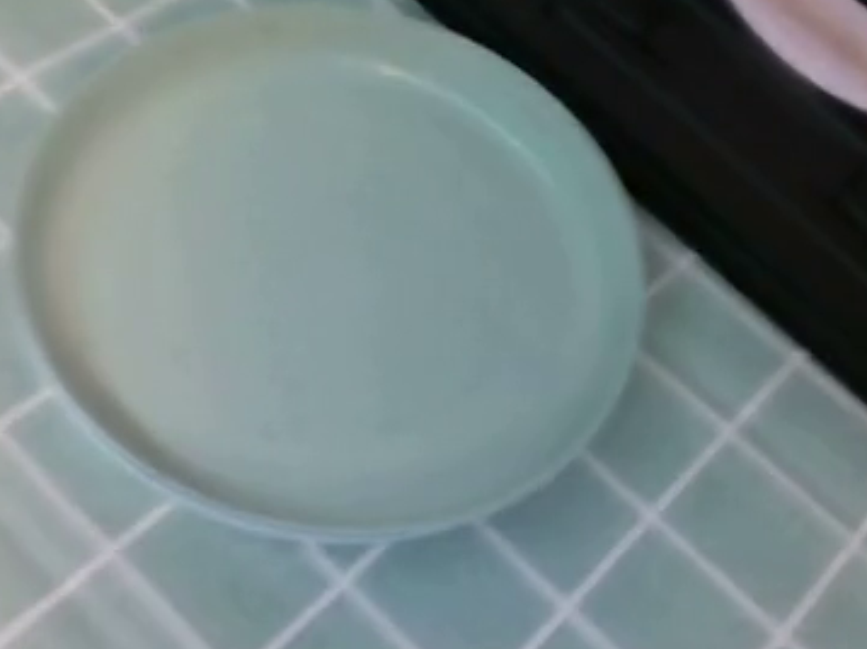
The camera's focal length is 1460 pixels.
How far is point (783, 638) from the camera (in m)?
0.411
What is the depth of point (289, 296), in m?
0.448
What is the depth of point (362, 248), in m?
0.464
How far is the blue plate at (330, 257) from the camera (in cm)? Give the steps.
Physical size ~ 18.7 cm
Edges: (20, 272), (640, 272)
Apparent size = 640 - 20 = 620 px
Distance = focal length * physical size / apparent size = 1460 * 18.7 / 620 = 44.0 cm
